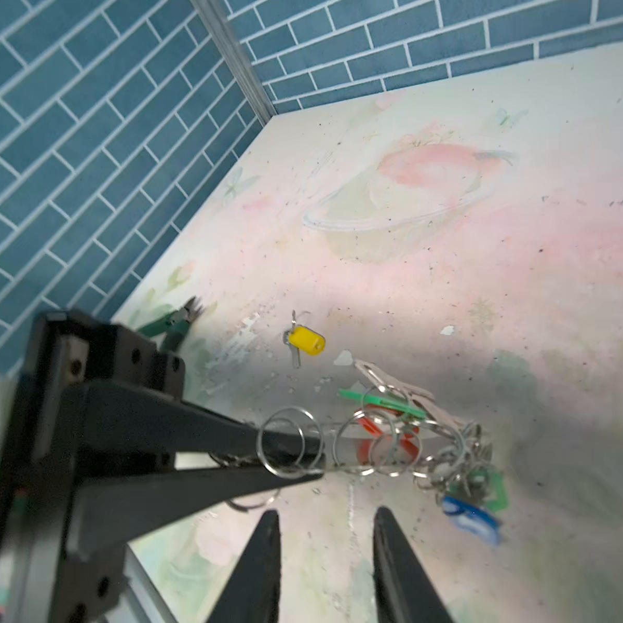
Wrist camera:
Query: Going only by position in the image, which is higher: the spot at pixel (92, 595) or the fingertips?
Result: The fingertips.
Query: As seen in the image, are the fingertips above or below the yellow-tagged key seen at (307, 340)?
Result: Below.
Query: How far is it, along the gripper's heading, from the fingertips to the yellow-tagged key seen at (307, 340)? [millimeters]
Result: About 268 millimeters.
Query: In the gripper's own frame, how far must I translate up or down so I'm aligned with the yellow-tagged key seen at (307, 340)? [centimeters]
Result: 9.6 centimeters down.
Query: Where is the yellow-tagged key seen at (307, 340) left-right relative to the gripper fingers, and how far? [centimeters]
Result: 1.0 centimeters left.
